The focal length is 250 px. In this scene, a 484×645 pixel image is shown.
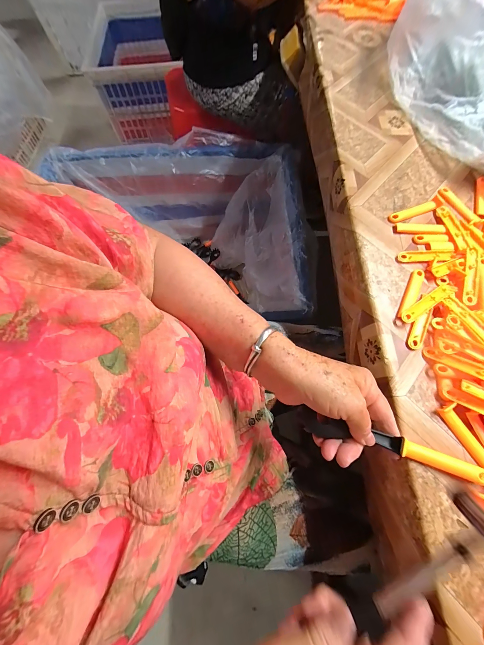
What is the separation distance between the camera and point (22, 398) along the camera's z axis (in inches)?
5.19

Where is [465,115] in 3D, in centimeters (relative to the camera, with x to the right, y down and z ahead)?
(32.9, -30.4, 36.8)

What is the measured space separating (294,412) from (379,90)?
60.8 centimetres

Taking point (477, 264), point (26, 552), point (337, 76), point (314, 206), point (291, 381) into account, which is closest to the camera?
point (26, 552)

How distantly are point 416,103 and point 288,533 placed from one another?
0.690m

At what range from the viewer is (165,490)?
6.85 inches

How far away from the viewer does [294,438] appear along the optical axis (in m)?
0.477

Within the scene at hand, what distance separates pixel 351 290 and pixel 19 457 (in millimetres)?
363

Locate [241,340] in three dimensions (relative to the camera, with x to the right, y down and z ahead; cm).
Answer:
(-0.1, 1.7, 24.3)

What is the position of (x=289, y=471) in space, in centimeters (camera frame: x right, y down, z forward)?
(7.4, 23.4, 39.3)

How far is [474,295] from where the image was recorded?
29.4 centimetres

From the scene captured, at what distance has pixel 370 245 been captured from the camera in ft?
1.100

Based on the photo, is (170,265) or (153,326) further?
(170,265)

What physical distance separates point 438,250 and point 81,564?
46.8 centimetres

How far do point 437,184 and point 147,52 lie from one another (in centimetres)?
147.9

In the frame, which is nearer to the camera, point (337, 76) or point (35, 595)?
point (35, 595)

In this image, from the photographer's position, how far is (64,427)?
0.145m

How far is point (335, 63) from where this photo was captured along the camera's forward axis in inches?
18.08

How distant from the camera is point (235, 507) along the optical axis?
1.114 ft

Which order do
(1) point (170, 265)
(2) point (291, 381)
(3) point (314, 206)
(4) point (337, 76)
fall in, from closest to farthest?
1. (2) point (291, 381)
2. (1) point (170, 265)
3. (4) point (337, 76)
4. (3) point (314, 206)

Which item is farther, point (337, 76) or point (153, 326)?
point (337, 76)

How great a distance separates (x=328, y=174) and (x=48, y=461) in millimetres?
512

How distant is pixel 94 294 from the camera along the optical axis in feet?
0.571
